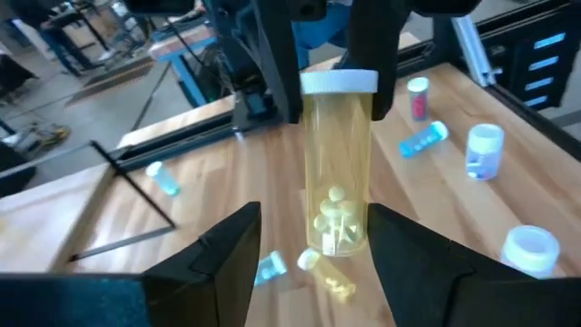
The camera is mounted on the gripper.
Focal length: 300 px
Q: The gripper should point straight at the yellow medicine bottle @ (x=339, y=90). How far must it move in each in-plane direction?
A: right 0.3 inches and up 1.8 inches
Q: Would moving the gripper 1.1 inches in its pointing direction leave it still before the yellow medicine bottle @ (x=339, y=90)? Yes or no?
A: no
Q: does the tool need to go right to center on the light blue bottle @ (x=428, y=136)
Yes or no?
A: yes
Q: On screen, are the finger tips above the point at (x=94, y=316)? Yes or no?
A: yes
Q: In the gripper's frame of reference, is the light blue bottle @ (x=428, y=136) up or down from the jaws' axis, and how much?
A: down 1.8 inches
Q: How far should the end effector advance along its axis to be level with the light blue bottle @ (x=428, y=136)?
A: 11.7 inches
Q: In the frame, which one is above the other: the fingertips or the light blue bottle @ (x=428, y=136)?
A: the light blue bottle @ (x=428, y=136)
